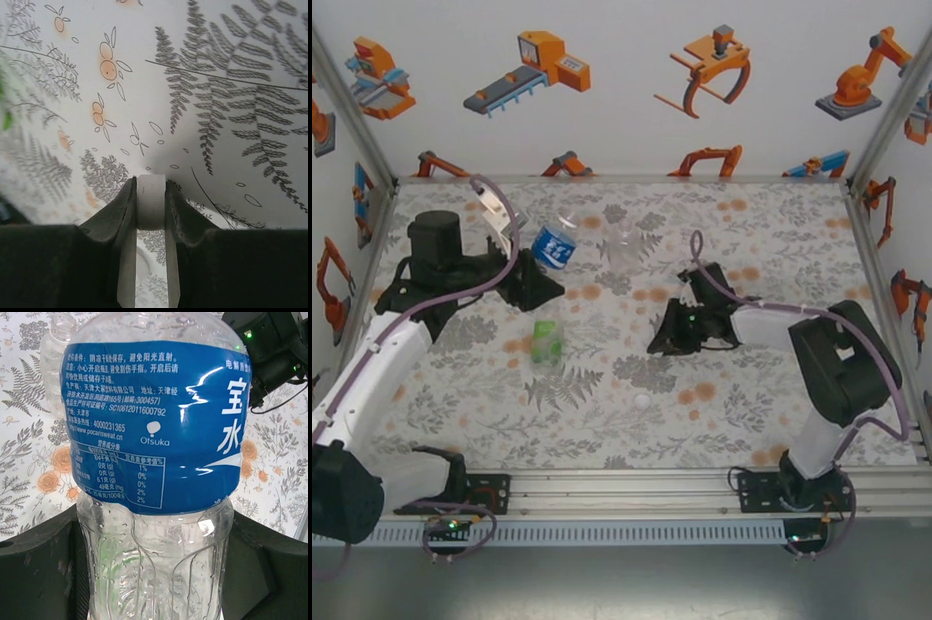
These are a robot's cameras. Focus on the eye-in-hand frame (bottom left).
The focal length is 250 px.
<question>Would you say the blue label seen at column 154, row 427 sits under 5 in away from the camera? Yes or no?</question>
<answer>yes</answer>
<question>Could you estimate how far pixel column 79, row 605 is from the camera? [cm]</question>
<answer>10.4 cm from the camera.</answer>
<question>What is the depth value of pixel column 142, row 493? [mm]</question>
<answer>72 mm.</answer>
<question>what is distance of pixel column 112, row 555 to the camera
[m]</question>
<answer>0.097 m.</answer>
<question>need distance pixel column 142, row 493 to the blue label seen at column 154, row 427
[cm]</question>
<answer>Estimated: 1.9 cm.</answer>
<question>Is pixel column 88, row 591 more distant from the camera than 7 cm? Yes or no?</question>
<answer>yes</answer>
